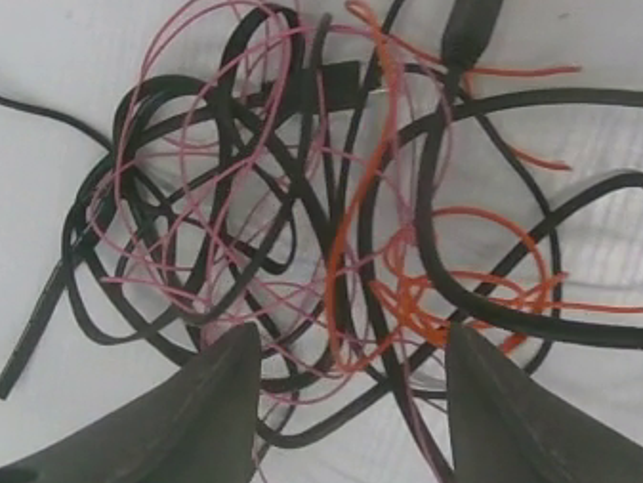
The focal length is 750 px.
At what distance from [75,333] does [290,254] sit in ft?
0.334

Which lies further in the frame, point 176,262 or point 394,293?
point 176,262

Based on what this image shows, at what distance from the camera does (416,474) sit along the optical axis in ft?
0.941

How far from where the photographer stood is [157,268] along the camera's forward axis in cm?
29.3

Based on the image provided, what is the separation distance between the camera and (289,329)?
0.940 feet

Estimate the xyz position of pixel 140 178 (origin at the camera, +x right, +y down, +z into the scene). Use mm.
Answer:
(-69, -24, 289)

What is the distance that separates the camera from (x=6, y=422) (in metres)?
0.327

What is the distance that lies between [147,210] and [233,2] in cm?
8.4

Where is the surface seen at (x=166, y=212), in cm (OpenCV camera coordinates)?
(-5.9, -1.1, 28.8)

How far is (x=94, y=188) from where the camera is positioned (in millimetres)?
294

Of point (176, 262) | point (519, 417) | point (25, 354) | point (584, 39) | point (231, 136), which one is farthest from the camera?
point (25, 354)

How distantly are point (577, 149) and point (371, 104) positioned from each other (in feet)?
0.244

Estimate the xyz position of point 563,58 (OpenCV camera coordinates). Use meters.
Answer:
(0.083, -0.063, 0.253)

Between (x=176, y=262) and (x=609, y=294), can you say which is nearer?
(x=609, y=294)

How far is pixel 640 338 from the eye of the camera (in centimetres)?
17.5

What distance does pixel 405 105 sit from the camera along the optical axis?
266 millimetres

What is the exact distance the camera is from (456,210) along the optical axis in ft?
0.875

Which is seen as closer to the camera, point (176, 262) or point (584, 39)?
point (584, 39)

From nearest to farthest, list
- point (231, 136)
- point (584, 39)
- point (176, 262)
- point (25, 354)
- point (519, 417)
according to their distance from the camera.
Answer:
point (519, 417)
point (584, 39)
point (231, 136)
point (176, 262)
point (25, 354)

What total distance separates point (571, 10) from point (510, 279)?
0.095 m

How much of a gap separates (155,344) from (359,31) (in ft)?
0.456

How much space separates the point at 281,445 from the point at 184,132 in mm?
122

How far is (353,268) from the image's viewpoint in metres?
0.268
